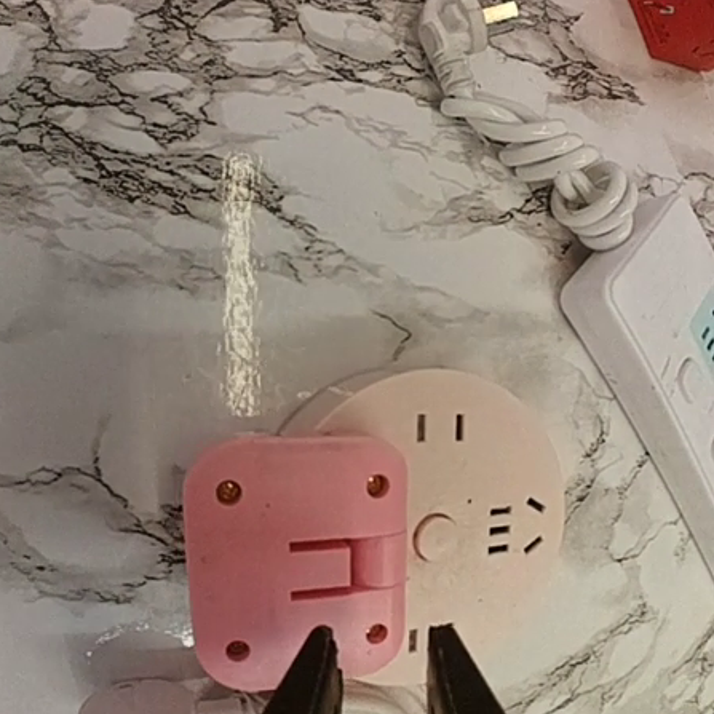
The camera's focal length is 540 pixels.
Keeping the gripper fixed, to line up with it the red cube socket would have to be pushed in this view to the left.
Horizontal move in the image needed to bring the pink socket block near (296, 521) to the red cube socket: right.
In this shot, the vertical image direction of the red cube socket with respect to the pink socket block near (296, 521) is up.
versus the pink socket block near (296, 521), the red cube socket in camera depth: farther
